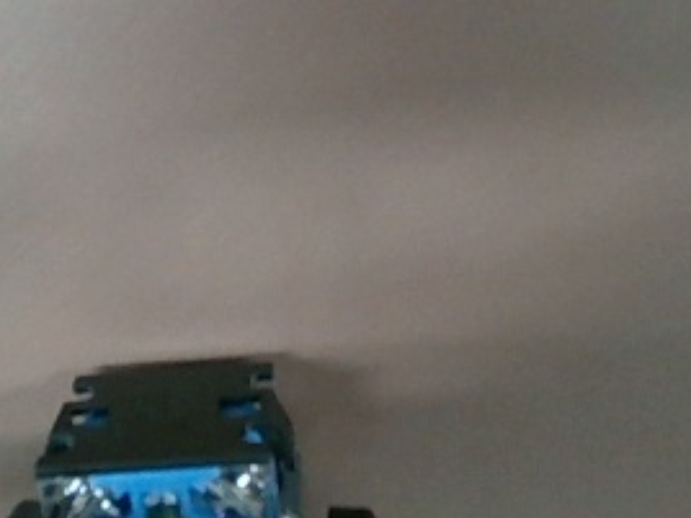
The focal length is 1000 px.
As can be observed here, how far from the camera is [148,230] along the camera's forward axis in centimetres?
15.5

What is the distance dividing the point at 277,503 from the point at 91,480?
2.6cm

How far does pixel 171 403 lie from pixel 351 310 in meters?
0.03

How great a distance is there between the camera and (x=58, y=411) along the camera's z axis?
0.545ft

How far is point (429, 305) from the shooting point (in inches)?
6.33

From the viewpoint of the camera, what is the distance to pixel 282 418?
0.15 metres

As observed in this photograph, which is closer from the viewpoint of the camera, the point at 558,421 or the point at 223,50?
the point at 223,50

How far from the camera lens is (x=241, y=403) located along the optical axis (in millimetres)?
152

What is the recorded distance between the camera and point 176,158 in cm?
15.1

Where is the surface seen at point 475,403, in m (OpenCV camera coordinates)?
(0.021, 0.023, 0.167)

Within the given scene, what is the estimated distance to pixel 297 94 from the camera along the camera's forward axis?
148 mm

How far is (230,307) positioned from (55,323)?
2.9cm

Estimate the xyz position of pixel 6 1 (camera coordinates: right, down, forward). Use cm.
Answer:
(-5.0, -3.8, 14.1)

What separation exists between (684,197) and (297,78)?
0.06m

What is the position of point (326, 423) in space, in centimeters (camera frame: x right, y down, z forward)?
(-0.4, 2.7, 16.8)

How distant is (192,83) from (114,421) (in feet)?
0.17

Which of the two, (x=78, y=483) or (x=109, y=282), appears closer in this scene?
(x=78, y=483)

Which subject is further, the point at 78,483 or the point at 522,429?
the point at 522,429

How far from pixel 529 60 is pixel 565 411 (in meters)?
0.06

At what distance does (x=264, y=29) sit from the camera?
0.474ft

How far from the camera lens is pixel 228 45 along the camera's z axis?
14.5 cm
